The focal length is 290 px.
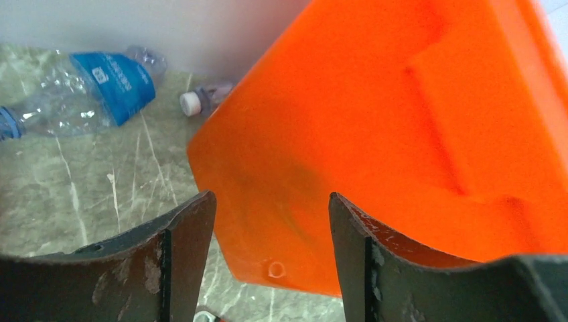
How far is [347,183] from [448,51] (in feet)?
0.352

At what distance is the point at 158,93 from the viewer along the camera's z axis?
16.47 inches

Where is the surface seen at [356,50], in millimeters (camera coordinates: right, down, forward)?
(46, -71, 182)

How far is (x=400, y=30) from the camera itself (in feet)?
0.514

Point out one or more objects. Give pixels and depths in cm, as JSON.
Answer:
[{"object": "small white-capped bottle", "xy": [204, 99], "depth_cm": 41.6}, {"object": "blue label", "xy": [123, 85], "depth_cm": 34.8}]

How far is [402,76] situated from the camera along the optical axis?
0.162 metres

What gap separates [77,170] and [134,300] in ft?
1.083

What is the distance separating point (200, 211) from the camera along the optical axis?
122mm

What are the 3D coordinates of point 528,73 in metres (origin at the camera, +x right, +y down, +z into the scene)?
(0.101, -0.037, 0.118)

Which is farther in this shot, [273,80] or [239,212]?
[239,212]

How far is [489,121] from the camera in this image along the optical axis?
0.432ft

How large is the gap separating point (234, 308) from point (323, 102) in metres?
0.321

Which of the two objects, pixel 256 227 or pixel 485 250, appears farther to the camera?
pixel 256 227

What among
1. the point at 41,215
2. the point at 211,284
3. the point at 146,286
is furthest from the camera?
the point at 211,284

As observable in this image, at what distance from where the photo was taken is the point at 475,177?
0.142 meters

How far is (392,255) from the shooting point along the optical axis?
0.069 meters

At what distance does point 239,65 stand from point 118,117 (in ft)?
0.698

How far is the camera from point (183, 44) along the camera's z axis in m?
0.403
